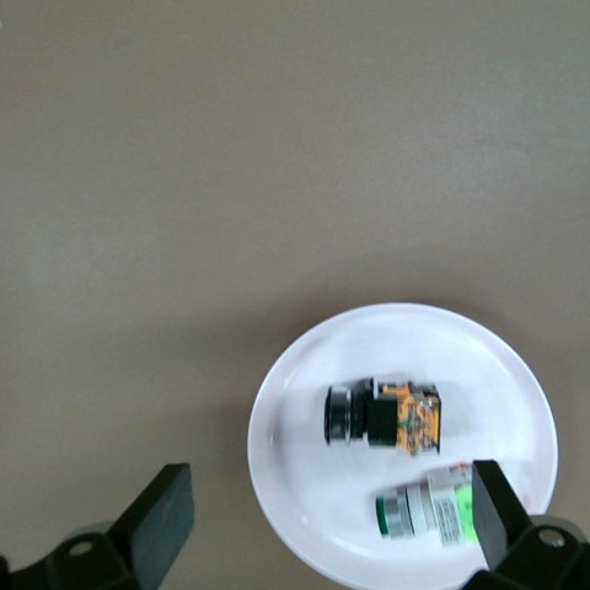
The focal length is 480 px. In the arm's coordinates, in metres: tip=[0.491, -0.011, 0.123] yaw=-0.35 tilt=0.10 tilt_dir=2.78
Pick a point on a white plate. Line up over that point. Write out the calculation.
White plate: pixel (317, 488)
Where the gripper would land: (363, 371)
Gap right in the picture ≈ -0.029 m
Gap up in the picture ≈ -0.078 m
Picture right, in the arm's axes = (cos(yaw), sin(yaw)) = (cos(-0.35), sin(-0.35)) = (0.939, -0.343)
Picture up, in the arm's axes = (-sin(yaw), cos(yaw)) = (0.343, 0.939)
Move = gap right * picture right + gap up * picture up = -0.029 * (0.939, -0.343) + (-0.078) * (0.343, 0.939) = (-0.054, -0.063) m
Target = tip + move = (0.491, -0.011) + (-0.054, -0.063) = (0.437, -0.074) m
Distance to move = sqrt((-0.054)^2 + (-0.063)^2) = 0.083 m
Already lined up (within 0.02 m)? 0.083 >= 0.02, so no
